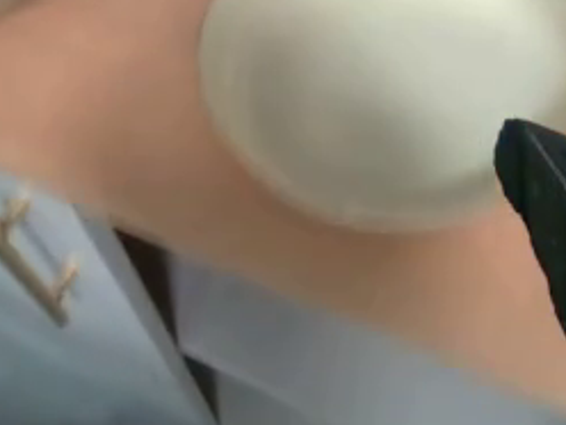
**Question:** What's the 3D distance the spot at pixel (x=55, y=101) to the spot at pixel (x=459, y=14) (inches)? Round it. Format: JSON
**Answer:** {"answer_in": 6}

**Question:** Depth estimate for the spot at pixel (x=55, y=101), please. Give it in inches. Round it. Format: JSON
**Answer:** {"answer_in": 11}

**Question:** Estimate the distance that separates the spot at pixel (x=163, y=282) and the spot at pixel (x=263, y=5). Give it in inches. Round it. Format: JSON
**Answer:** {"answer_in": 15}

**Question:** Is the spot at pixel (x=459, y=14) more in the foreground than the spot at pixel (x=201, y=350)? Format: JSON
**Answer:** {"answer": true}

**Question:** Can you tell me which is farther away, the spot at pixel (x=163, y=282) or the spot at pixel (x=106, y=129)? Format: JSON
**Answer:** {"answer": "spot at pixel (x=163, y=282)"}

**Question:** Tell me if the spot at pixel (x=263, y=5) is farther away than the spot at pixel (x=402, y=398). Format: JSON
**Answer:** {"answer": false}

